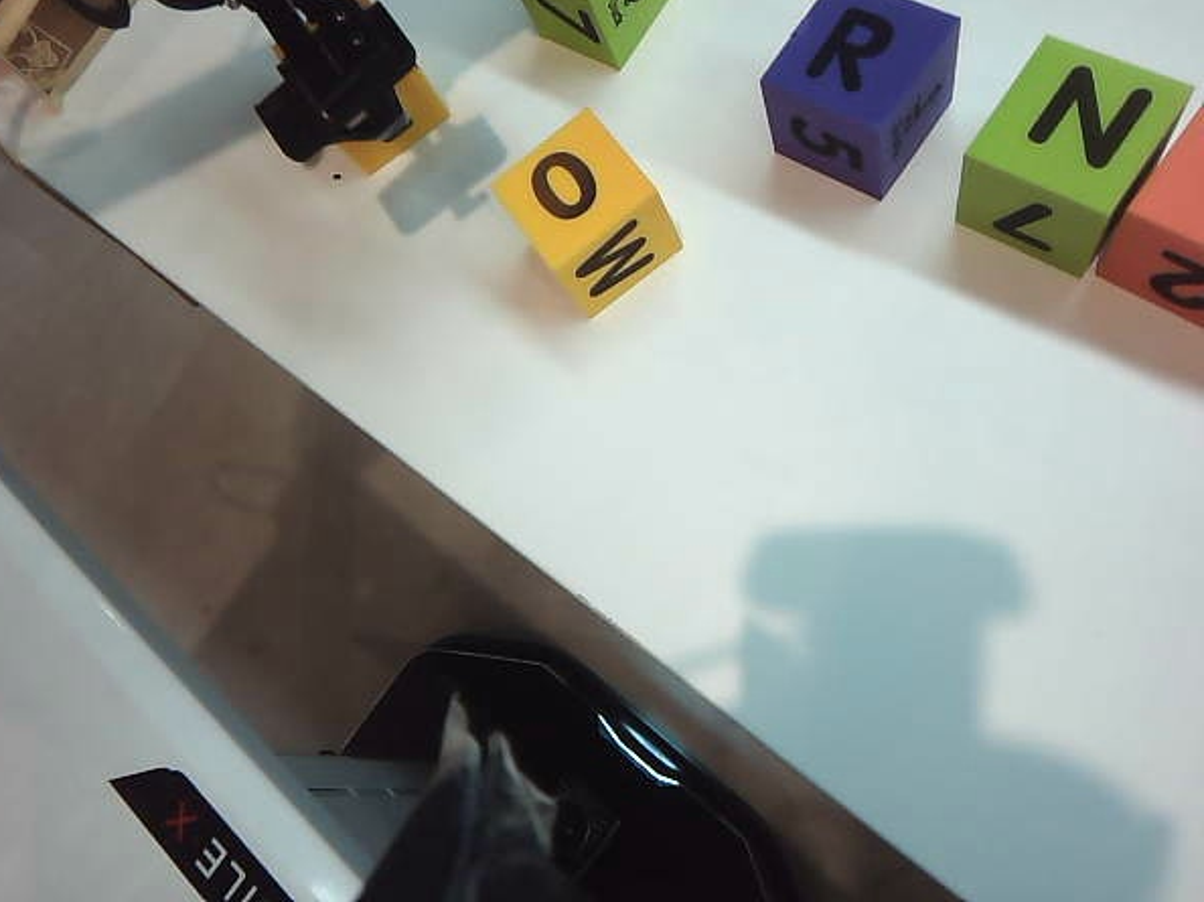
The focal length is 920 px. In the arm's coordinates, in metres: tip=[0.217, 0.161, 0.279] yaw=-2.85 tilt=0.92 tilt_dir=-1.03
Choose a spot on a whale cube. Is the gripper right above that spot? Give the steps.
Whale cube: pixel (586, 209)
Spot straight below the gripper: (770, 746)
Gap right in the picture ≈ -0.053 m
Gap up in the picture ≈ 0.193 m
Picture right, in the arm's axes = (cos(yaw), sin(yaw)) = (cos(-2.85), sin(-2.85)) = (-0.958, -0.287)
Picture up, in the arm's axes = (-sin(yaw), cos(yaw)) = (0.287, -0.958)
Move = gap right × picture right + gap up × picture up = -0.053 × (-0.958, -0.287) + 0.193 × (0.287, -0.958) = (0.106, -0.170) m
Target = tip + move = (0.217, 0.161) + (0.106, -0.170) = (0.323, -0.009) m
Distance to move = √(0.106² + (-0.170)²) = 0.200 m
Lined up (within 0.02 m)? 0.200 ≥ 0.02, so no
